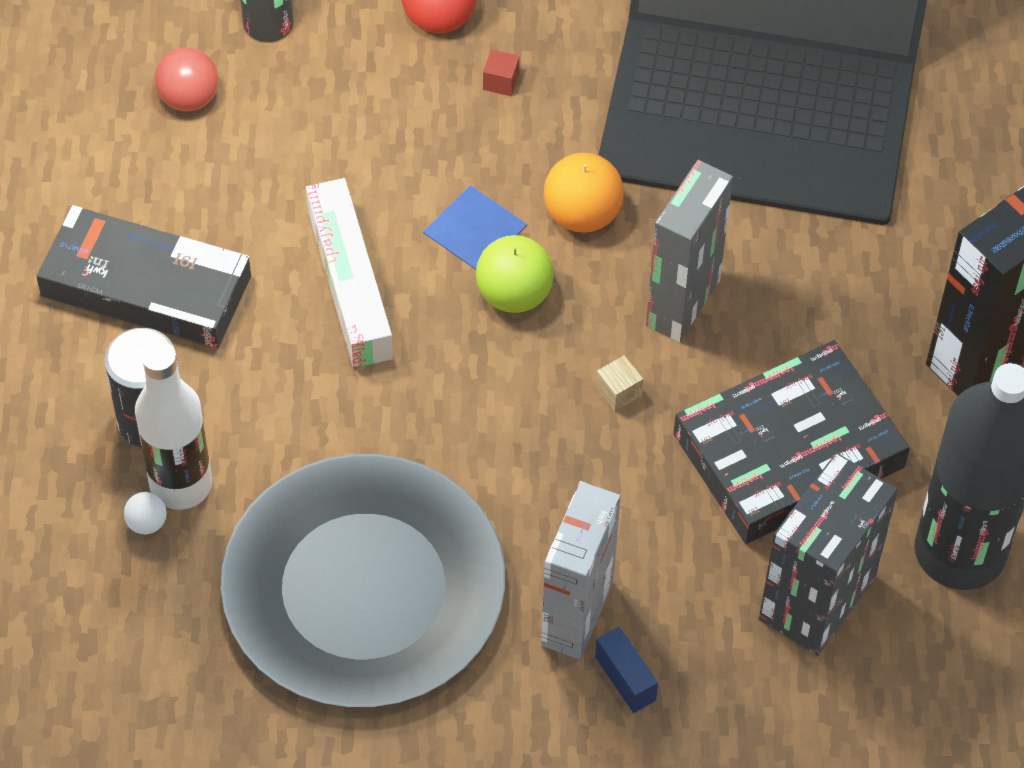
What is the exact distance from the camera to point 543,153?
3029mm

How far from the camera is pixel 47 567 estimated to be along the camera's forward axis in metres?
2.778

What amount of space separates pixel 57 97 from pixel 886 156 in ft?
2.806

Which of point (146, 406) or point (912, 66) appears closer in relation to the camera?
point (146, 406)

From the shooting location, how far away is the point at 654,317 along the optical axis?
2.900 m

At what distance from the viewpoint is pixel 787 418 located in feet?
9.261

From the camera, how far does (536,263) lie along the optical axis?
9.454ft

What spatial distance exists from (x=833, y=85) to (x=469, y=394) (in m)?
0.524

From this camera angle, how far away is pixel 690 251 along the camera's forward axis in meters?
2.776

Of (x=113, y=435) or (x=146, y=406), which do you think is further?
(x=113, y=435)

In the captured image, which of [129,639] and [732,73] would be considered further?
[732,73]

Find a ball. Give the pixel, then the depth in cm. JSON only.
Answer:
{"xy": [186, 79], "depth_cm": 300.0}

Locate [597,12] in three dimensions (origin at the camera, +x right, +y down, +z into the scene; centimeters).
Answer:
(9.0, -39.2, 312.3)

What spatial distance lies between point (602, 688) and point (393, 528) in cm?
25.5

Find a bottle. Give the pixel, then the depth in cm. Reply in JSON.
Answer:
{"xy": [976, 485], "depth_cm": 260.9}

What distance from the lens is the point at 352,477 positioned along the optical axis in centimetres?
281.4

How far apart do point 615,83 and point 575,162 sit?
0.161m

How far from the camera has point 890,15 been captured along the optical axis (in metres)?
3.047

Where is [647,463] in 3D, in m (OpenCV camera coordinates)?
(0.130, 0.076, 2.842)
